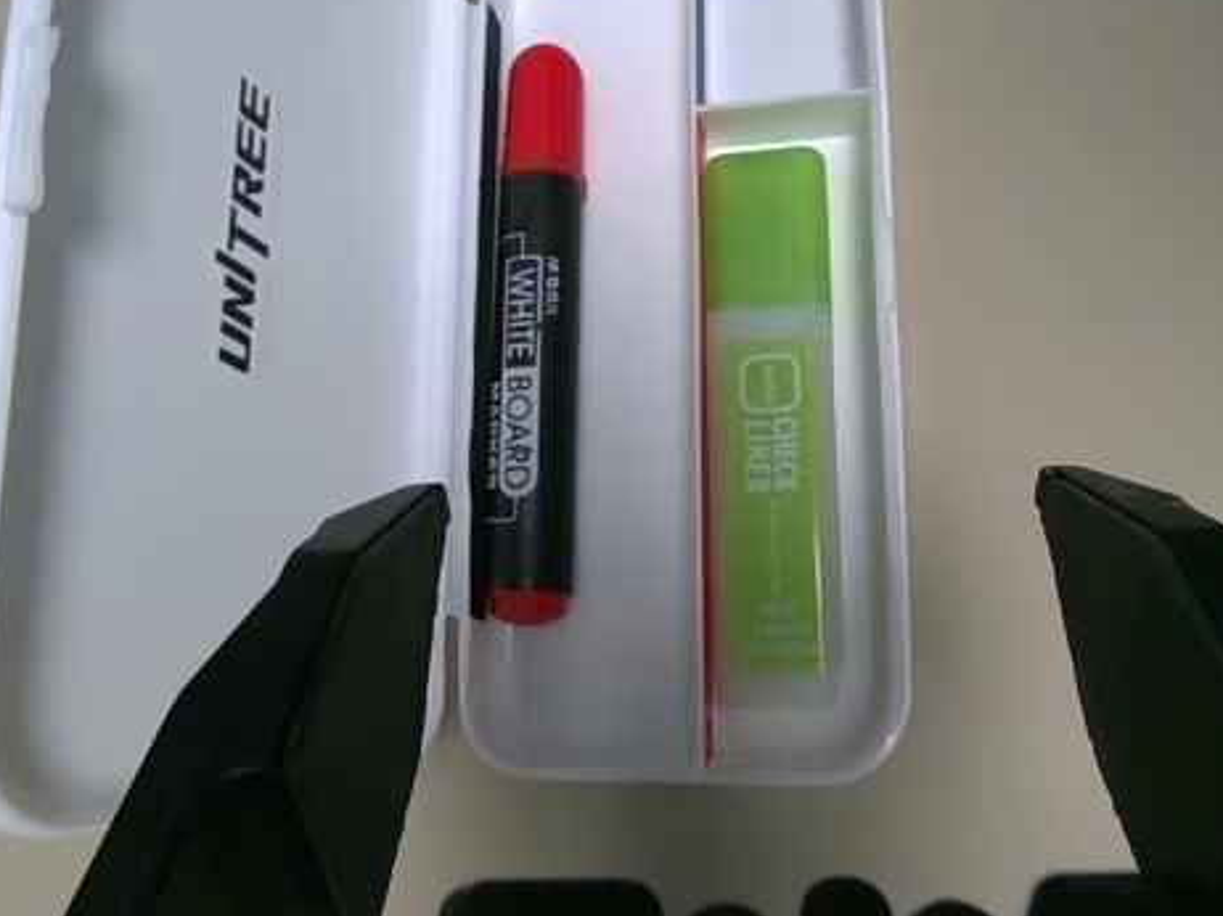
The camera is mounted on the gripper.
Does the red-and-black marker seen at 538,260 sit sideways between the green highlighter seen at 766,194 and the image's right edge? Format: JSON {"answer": "no"}
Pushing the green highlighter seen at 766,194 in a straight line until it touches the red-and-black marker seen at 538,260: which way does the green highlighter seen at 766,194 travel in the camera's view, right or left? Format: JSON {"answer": "left"}
